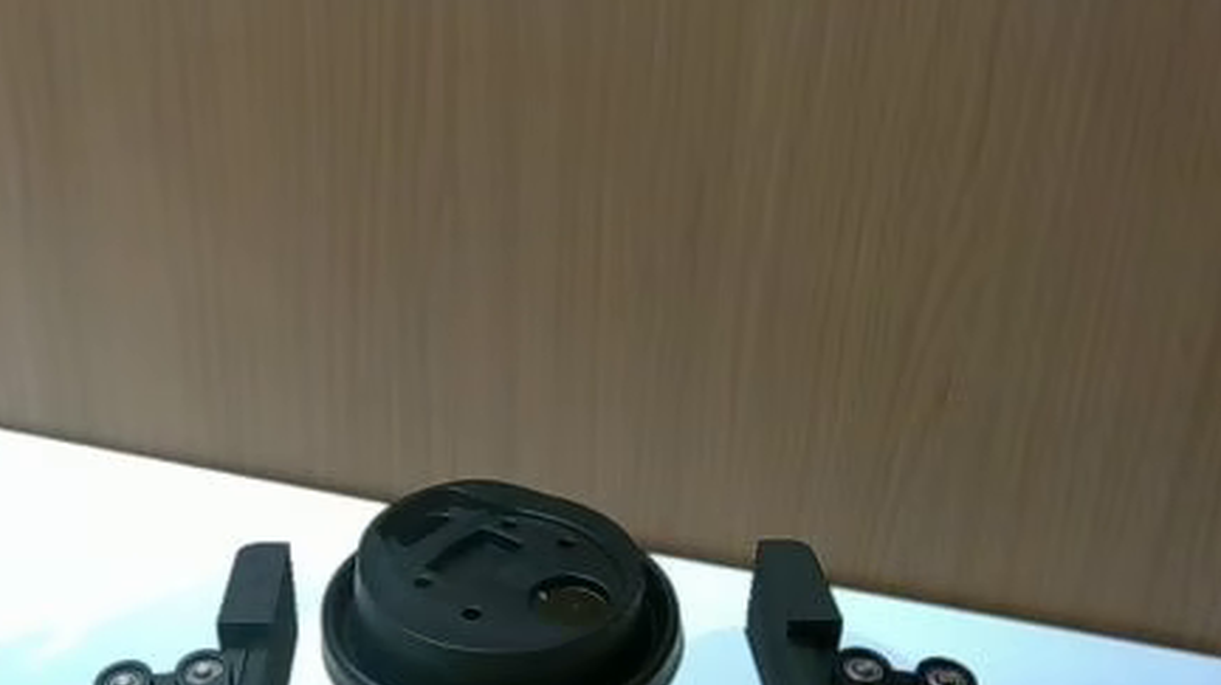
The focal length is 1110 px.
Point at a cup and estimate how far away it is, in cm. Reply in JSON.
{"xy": [500, 630], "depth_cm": 25.8}
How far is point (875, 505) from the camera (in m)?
0.444
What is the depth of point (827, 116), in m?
0.396
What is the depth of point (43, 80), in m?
0.493
